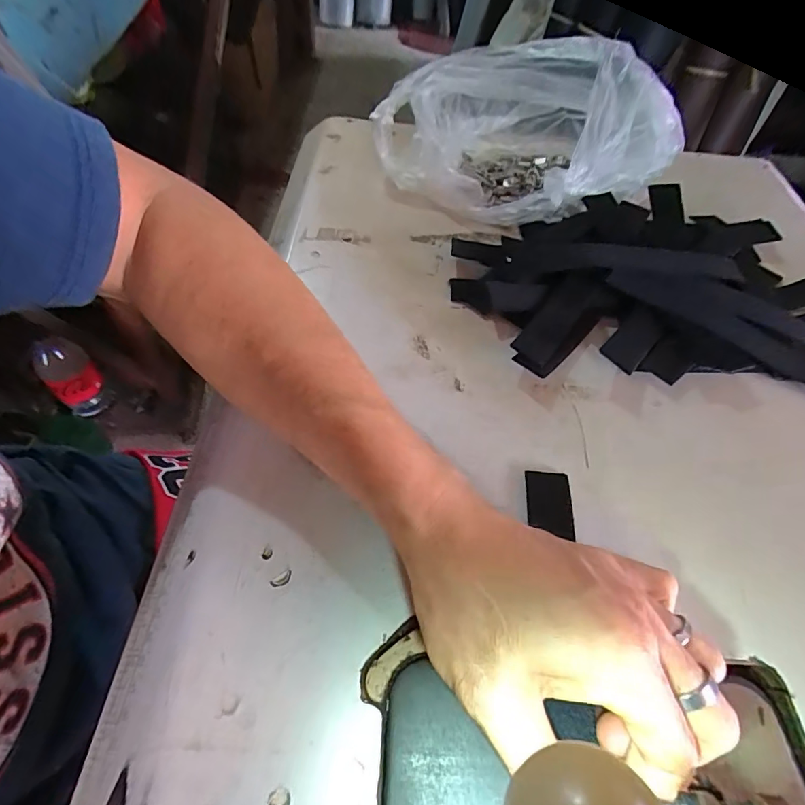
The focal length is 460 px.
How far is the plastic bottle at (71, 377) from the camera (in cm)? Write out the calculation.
Opposite edges: (39, 340), (101, 413)
True span: about 20.3 cm
Apparent span = sqrt((101 - 39)^2 + (413 - 340)^2) = 96 px
Depth = focal length * true span / apparent span = 460 * 20.3 / 96 = 97.3 cm
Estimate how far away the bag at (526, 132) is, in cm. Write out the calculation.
Opposite edges: (377, 154), (676, 107)
True span: about 24.6 cm
Apparent span = sqrt((676 - 377)^2 + (154 - 107)^2) = 303 px
Depth = focal length * true span / apparent span = 460 * 24.6 / 303 = 37.3 cm
